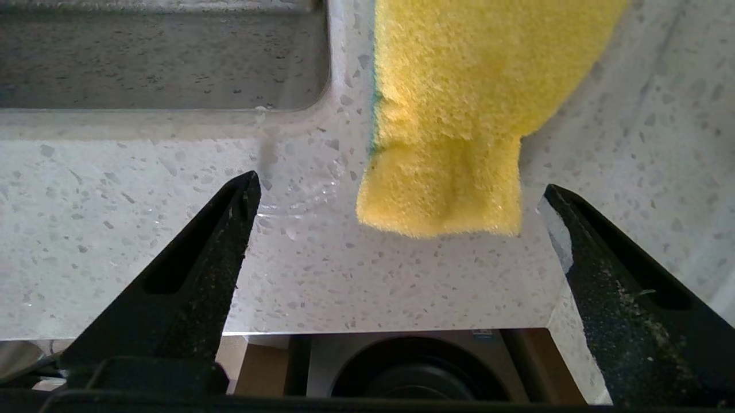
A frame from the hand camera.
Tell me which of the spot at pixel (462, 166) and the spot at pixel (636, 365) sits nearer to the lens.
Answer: The spot at pixel (636, 365).
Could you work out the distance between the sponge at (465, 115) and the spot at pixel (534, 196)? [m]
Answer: Approx. 0.065 m.
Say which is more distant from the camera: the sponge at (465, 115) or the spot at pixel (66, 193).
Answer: The spot at pixel (66, 193).
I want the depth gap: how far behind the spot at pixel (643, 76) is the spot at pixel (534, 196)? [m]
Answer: Approx. 0.031 m.
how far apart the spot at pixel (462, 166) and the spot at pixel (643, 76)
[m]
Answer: Approx. 0.067 m.
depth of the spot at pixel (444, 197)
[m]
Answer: Approx. 0.109 m.
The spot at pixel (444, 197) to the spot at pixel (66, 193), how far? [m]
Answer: Approx. 0.134 m.
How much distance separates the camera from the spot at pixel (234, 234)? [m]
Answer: Approx. 0.101 m.
